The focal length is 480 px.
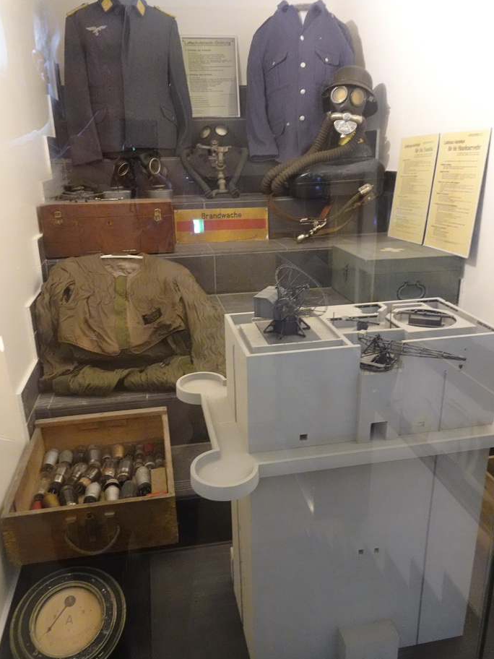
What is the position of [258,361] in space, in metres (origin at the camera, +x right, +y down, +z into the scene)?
(0.02, 0.05, 0.78)

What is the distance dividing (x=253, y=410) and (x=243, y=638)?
1.95ft

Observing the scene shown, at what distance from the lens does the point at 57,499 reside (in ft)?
4.08

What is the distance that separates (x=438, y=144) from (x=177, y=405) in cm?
106

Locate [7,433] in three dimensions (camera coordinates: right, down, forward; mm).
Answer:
(-596, 258, 1176)

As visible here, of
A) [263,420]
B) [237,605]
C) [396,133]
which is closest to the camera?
[263,420]

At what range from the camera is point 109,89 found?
1328mm

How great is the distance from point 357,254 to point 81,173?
0.89 metres

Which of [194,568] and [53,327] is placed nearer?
[194,568]

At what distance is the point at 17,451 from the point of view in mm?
1239

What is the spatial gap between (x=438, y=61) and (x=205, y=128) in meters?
0.64

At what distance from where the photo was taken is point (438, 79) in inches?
49.5

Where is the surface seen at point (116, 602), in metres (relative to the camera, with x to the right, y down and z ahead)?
(-0.30, 0.62, 1.08)

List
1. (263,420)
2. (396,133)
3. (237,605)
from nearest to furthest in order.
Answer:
(263,420), (237,605), (396,133)

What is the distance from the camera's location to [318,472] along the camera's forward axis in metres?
0.89

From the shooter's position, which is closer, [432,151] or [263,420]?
[263,420]

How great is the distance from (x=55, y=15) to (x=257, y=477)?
122cm

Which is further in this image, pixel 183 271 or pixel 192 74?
pixel 183 271

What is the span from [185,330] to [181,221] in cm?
36

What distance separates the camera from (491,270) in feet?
3.83

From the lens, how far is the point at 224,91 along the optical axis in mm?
1330

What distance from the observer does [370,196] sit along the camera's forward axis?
1.52 metres

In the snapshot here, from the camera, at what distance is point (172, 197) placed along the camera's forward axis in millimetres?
1539
